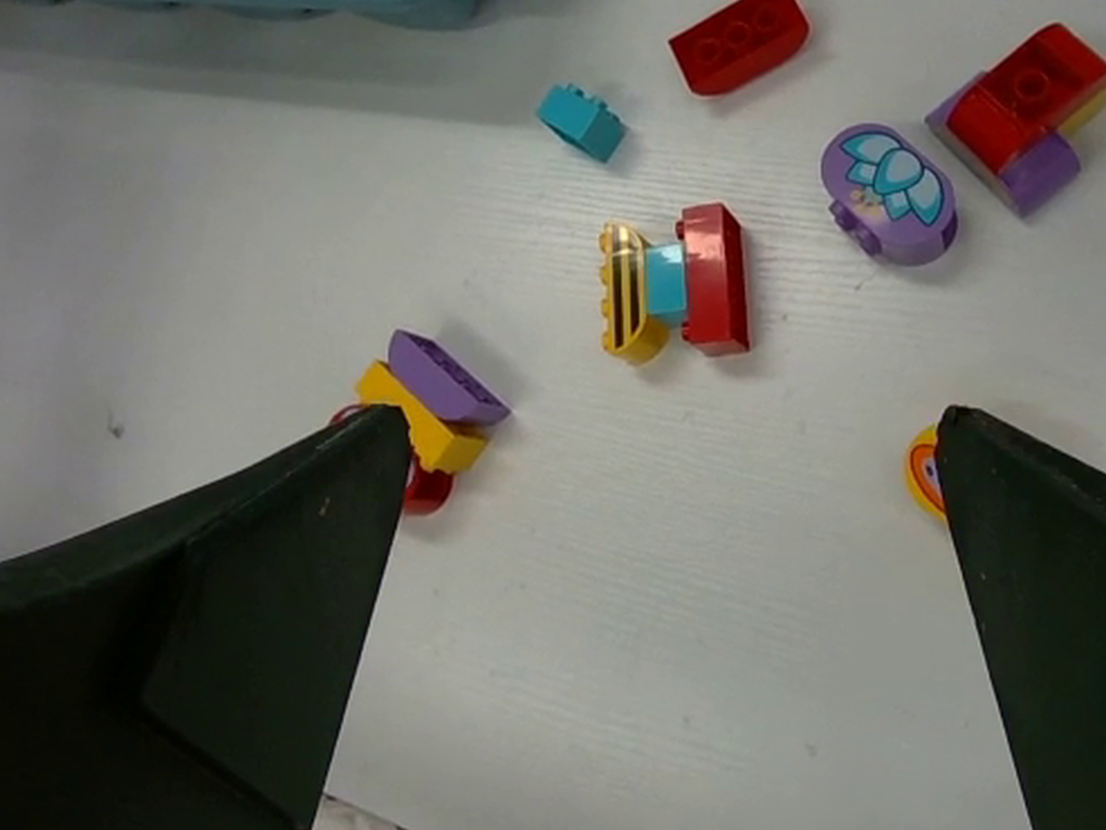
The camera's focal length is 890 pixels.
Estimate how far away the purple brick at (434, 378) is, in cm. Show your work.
Physical span: about 6.4 cm
Opposite edges: (391, 340), (487, 425)
Span in pixels = sqrt((487 - 391)^2 + (425 - 340)^2) = 128 px
Distance = focal length * physical span / span in pixels = 890 * 6.4 / 128 = 44.5 cm
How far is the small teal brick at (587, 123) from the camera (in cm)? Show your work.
Physical span: about 4.2 cm
Opposite edges: (546, 99), (619, 143)
Span in pixels = sqrt((619 - 546)^2 + (143 - 99)^2) = 85 px
Distance = focal length * physical span / span in pixels = 890 * 4.2 / 85 = 44.0 cm
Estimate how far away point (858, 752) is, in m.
0.352
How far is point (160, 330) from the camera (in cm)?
53.5
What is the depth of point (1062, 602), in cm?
10.1
